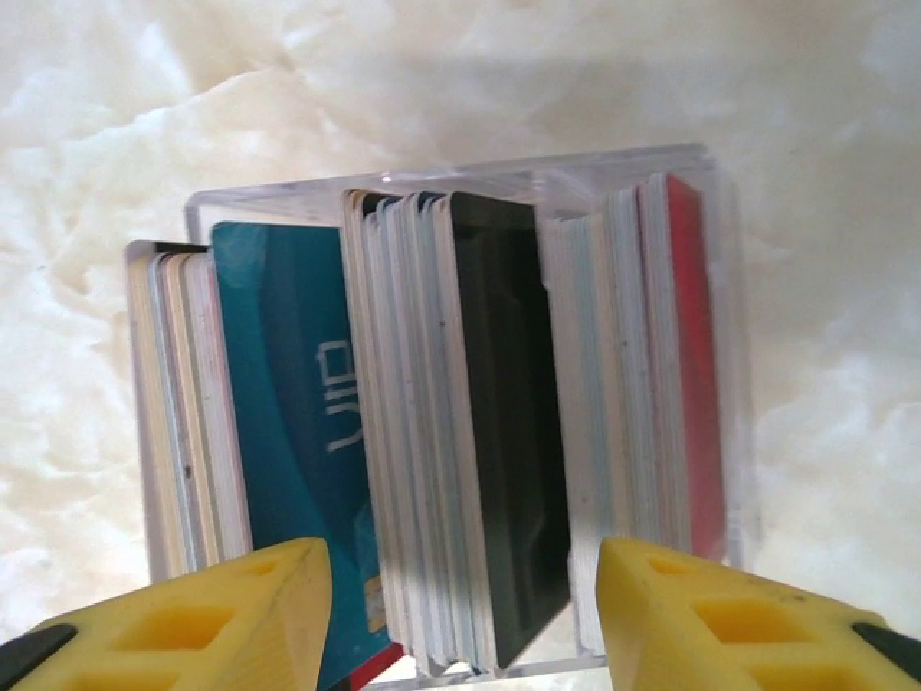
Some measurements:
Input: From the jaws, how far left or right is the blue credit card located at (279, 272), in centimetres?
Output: 3.0 centimetres left
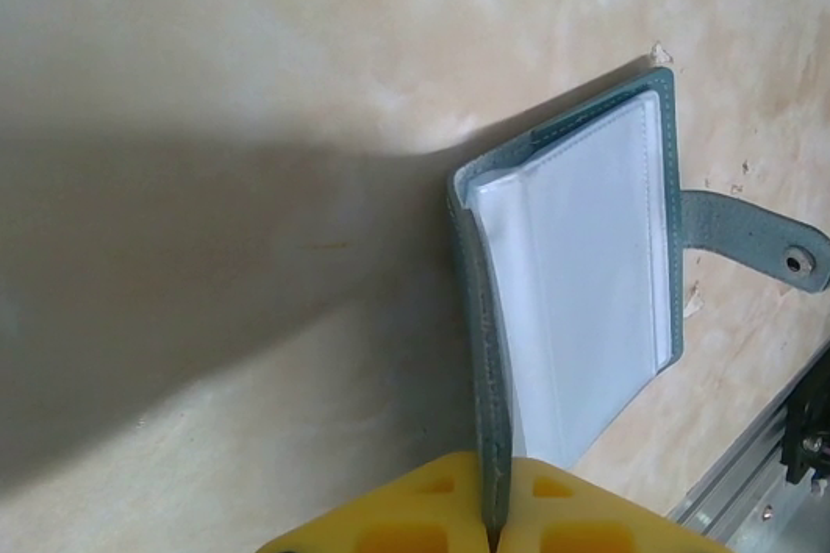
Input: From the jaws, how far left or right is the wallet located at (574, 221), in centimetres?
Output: 1.9 centimetres right
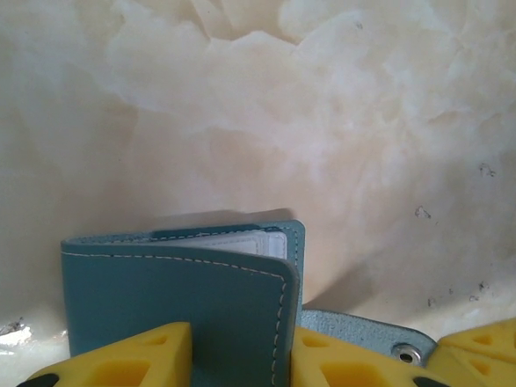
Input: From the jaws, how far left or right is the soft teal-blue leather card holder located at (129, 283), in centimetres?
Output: 2.8 centimetres left
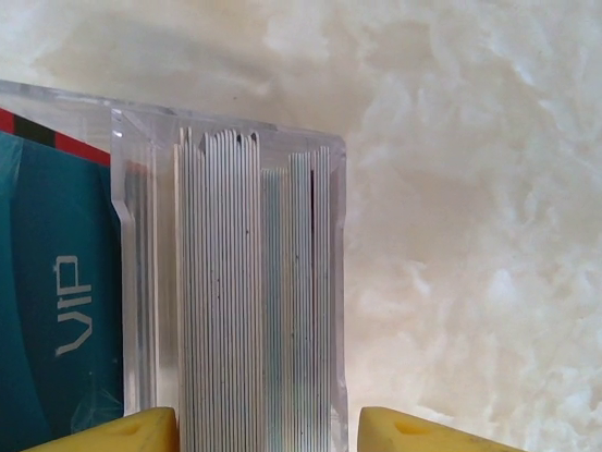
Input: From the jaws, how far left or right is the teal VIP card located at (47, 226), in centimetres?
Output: 4.4 centimetres left
